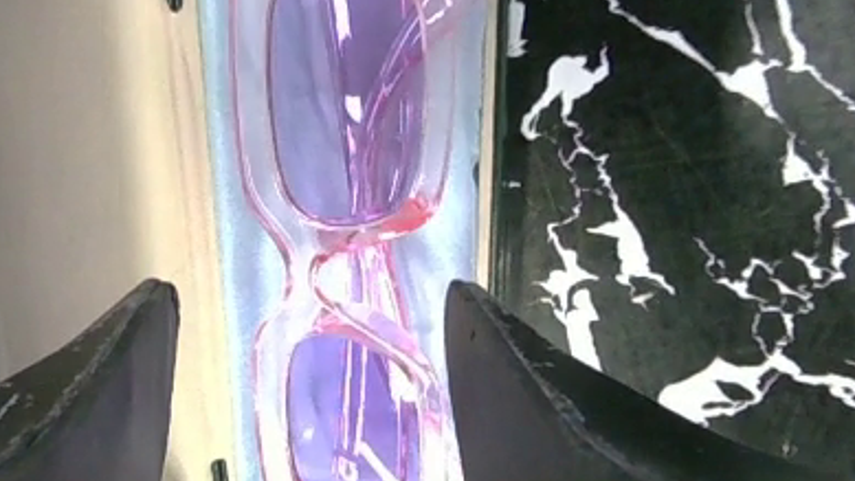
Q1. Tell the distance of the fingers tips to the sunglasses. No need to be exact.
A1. 55 mm.

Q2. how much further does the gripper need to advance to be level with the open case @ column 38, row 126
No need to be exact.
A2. 29 mm.

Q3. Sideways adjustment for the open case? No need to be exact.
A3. Left by 50 mm.

